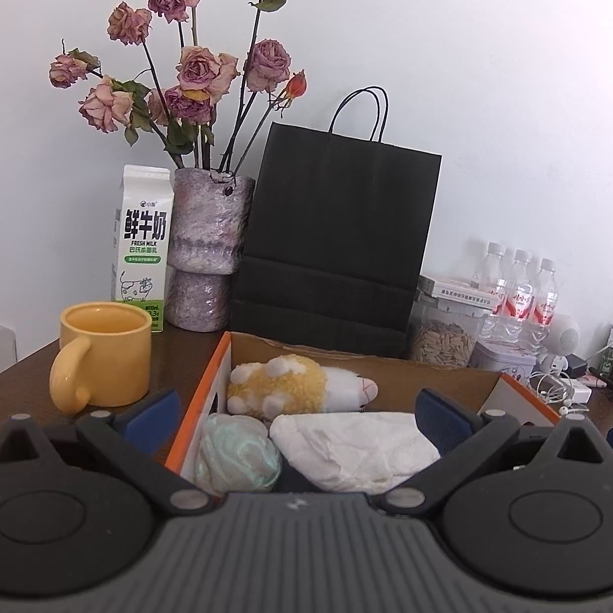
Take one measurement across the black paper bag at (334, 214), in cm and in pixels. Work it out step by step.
True size ≈ 25.1 cm
Endpoints: (253, 197), (427, 235)
Apparent size = sqrt((427 - 253)^2 + (235 - 197)^2) = 178 px
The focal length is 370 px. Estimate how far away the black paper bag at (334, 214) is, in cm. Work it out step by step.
Distance from the camera = focal length * true size / apparent size = 370 * 25.1 / 178 = 52.2 cm
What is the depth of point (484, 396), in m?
0.40
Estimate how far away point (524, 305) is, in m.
0.58
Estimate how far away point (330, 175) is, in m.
0.50
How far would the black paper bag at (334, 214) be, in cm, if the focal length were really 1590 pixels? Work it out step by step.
Distance from the camera = focal length * true size / apparent size = 1590 * 25.1 / 178 = 224.2 cm
